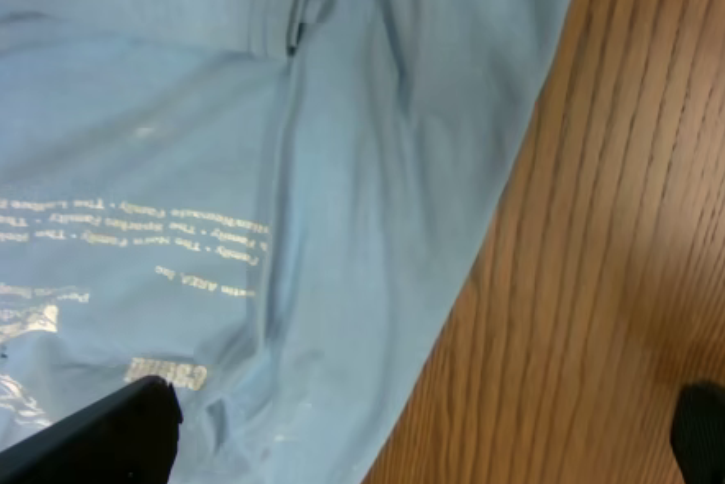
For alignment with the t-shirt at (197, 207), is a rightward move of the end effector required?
no
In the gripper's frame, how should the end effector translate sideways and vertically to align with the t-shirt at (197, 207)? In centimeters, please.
10.9 cm left and 3.2 cm down
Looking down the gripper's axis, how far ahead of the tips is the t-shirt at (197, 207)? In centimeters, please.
15.8 cm
